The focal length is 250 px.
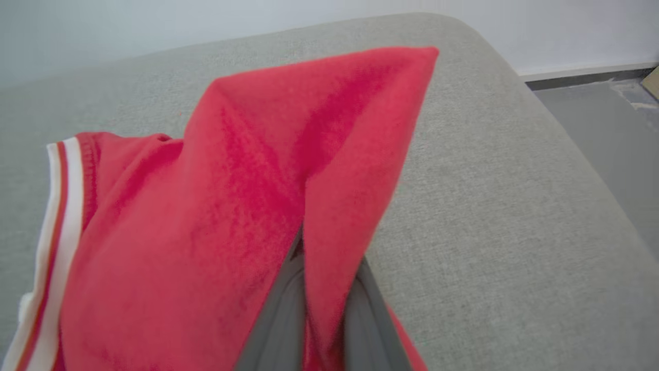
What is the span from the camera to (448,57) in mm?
254

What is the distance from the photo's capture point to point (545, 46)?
0.579 metres

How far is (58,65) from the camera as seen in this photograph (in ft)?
1.430

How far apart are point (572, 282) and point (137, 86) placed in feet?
1.275

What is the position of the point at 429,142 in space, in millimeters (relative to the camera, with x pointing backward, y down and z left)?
(-199, -33, -79)

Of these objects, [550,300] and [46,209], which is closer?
[550,300]

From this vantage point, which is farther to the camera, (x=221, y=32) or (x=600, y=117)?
(x=600, y=117)

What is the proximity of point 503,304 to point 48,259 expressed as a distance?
0.907 feet

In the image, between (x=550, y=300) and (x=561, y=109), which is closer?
(x=550, y=300)

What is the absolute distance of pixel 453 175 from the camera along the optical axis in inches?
7.27

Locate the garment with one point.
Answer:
[231,205]

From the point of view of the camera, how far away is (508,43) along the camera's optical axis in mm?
559

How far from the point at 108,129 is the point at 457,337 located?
30.4 centimetres

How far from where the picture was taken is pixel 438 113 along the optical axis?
214 mm

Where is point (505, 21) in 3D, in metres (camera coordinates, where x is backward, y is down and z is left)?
(-0.508, -0.338, -0.366)

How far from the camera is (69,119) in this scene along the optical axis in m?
0.231

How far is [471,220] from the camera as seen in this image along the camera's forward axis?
0.169 metres

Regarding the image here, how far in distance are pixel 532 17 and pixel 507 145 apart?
527 millimetres
